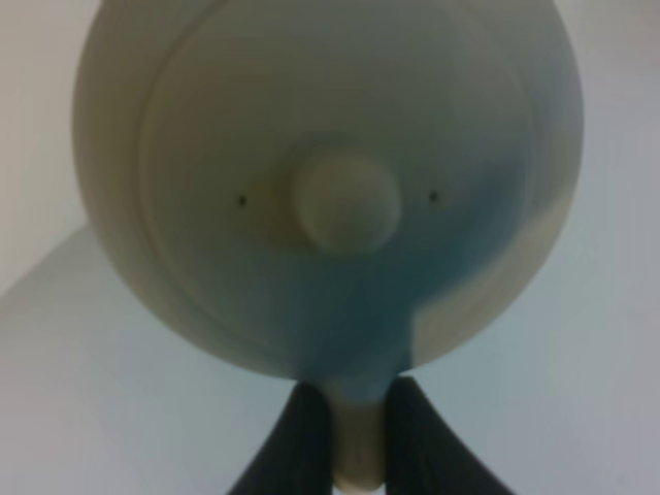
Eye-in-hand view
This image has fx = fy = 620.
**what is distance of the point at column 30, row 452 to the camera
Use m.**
0.366 metres

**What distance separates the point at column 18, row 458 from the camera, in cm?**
36.8 centimetres

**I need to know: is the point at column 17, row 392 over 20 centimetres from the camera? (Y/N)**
Y

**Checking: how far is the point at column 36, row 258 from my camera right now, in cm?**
37.8 centimetres

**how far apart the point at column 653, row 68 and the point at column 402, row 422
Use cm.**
23.9 centimetres

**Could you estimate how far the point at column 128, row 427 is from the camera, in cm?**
34.8 centimetres

